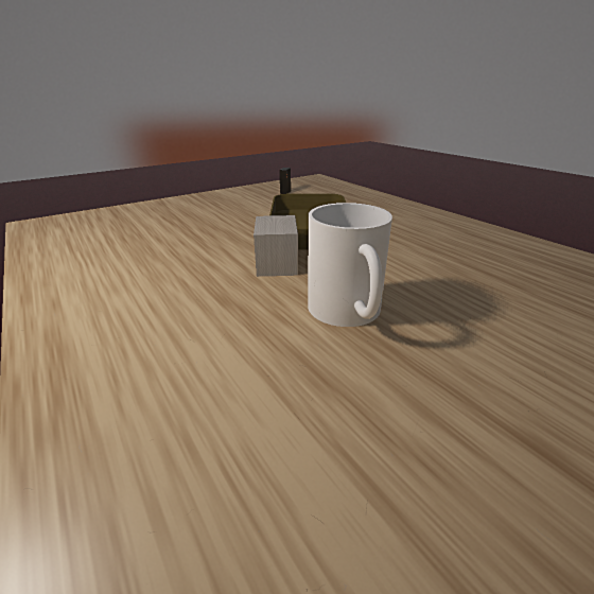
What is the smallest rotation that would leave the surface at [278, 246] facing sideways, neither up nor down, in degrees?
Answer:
0°.
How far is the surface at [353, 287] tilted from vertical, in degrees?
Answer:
0°.
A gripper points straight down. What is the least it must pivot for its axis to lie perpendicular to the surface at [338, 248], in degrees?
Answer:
90°.
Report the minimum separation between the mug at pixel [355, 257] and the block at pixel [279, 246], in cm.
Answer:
5 cm.
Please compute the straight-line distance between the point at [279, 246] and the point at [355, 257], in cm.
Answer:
14 cm.
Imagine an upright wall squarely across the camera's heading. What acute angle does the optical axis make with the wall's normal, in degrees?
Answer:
30°.
